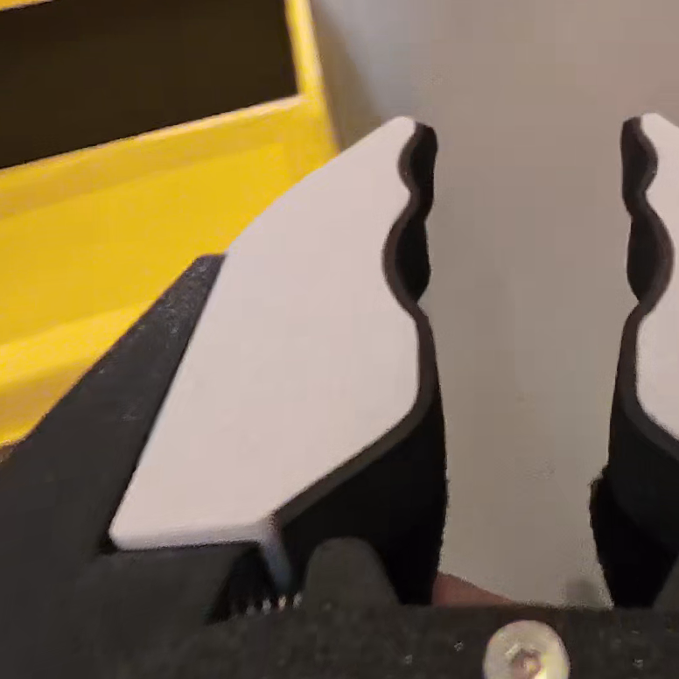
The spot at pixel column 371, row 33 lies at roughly 0.360 meters from the camera.
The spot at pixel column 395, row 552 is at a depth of 0.222 meters.
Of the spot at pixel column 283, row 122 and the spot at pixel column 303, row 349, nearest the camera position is the spot at pixel column 303, row 349.
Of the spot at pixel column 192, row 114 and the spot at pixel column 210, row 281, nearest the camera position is the spot at pixel column 210, row 281.
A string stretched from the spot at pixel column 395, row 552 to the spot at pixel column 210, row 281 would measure 0.146 meters.
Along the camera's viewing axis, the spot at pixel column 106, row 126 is 0.344 meters out.
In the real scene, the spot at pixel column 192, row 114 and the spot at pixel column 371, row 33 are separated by 0.099 meters, point to point.
